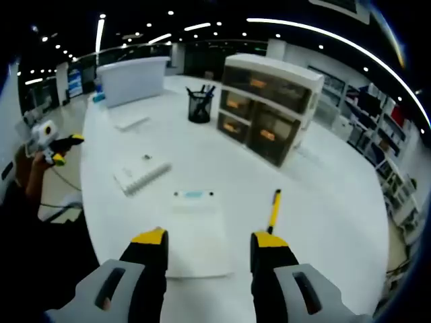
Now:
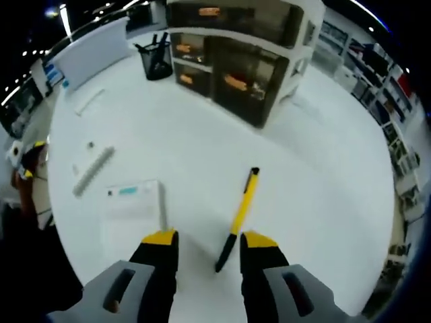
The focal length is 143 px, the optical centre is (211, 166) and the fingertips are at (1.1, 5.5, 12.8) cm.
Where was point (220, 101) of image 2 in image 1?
[252, 147]
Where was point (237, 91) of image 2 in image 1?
[267, 141]
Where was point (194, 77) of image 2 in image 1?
[235, 127]
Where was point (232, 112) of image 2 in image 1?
[260, 155]
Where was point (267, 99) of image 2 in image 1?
[284, 148]
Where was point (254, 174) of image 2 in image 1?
[278, 193]
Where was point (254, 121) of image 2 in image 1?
[275, 162]
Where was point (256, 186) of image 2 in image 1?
[279, 202]
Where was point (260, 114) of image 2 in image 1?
[279, 158]
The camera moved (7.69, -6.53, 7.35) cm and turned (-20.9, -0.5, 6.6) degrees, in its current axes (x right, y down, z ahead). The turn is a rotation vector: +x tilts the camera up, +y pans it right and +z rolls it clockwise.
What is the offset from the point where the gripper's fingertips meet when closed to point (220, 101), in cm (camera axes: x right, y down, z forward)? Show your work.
In image 1: (252, 147)
Lens distortion: small
With the camera's turn undone = (252, 147) rotated by (20.9, 0.5, -6.6) degrees = (253, 83)
Disparity in x = 253 - 220 = 33 px
Pixels from centre = 253 - 211 = 42 px
Depth = (focal length · move right - pixels from centre · move ahead) / disparity = (143 · 7.69 - 42 · 7.35) / 33 = (1099.67 - 308.7) / 33 = 790.97 / 33 = 24.0 cm
Right of the camera ≈ 1.7 cm
Down from the camera ≈ -11.8 cm
Offset = (right, down, depth) - fingertips = (1.7, -11.8, 24.0) - (1.1, 5.5, 12.8) = (0.6, -17.3, 11.2) cm
Between the fingers? no
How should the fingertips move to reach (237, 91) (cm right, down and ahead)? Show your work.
In image 1: (267, 141)
Lens distortion: too large to triangulate
Depth ≈ 18.9 cm
Right of the camera ≈ 3.9 cm
Down from the camera ≈ -11.2 cm
Offset = (right, down, depth) - fingertips = (3.9, -11.2, 18.9) - (1.1, 5.5, 12.8) = (2.8, -16.7, 6.1) cm
Between the fingers? no
